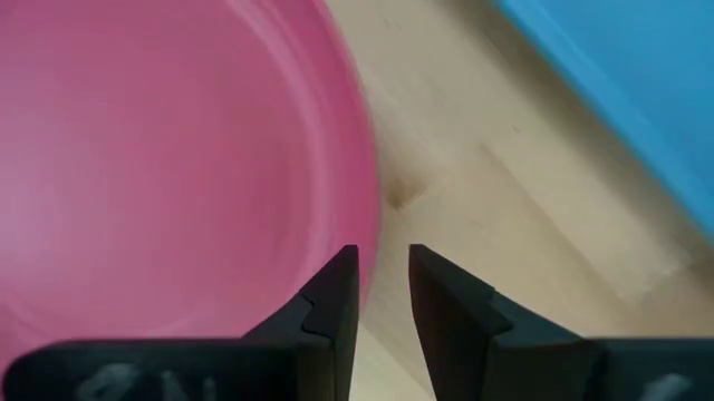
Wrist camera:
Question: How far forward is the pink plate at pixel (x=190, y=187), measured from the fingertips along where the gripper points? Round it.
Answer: 0.05 m.

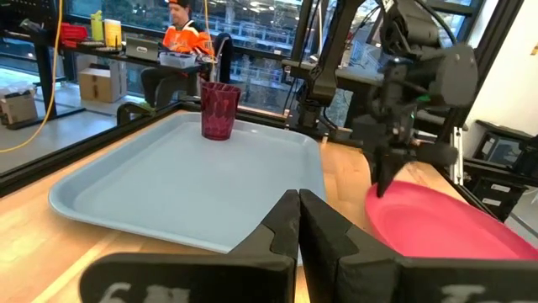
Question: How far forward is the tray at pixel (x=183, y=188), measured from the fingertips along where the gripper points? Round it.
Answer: 0.29 m.

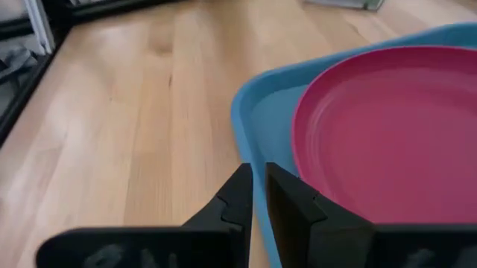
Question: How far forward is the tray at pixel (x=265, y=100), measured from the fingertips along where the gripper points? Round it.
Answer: 0.19 m.

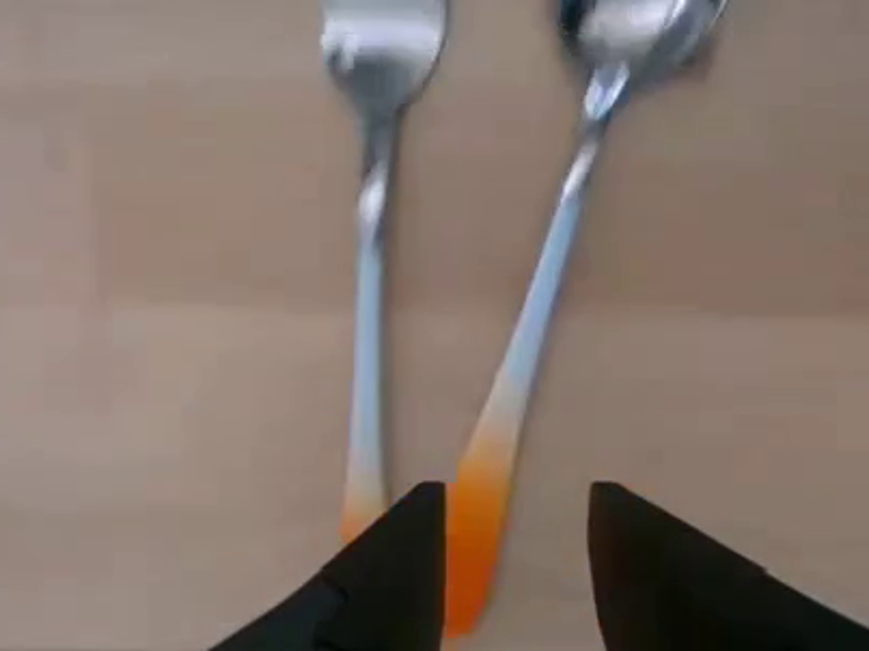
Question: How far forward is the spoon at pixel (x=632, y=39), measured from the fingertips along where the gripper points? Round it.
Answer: 0.05 m.

